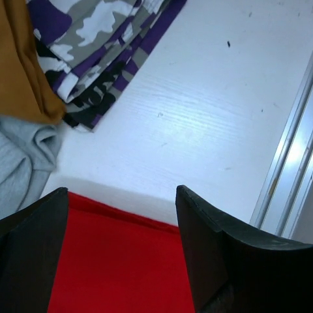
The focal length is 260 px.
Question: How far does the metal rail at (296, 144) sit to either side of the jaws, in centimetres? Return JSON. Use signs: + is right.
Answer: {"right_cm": 22.9}

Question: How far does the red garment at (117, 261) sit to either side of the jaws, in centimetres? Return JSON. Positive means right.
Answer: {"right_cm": -1.1}

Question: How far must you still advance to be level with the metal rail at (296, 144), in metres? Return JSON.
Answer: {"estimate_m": 0.153}

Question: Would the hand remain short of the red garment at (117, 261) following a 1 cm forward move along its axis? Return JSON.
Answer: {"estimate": true}

